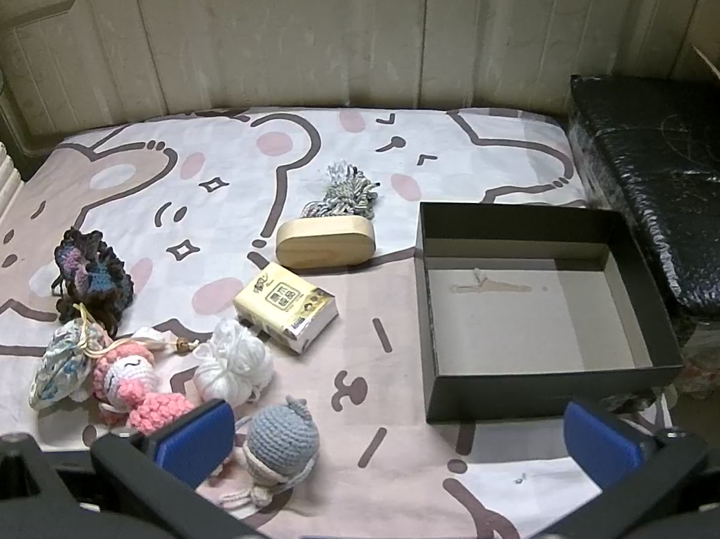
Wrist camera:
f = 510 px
Input: will need to grip the tan oval box at x=322, y=242, how wide is it
(Unit: inches) Use a full sentence.
Output: A grasp on the tan oval box at x=322, y=242 requires a jaw opening of about 2 inches.
Input: Length of the straight line joining the pink crochet doll at x=123, y=378 and the black box at x=539, y=304 (inches)? Use a full sentence.
Output: Measured point to point, the pink crochet doll at x=123, y=378 and the black box at x=539, y=304 are 14 inches apart.
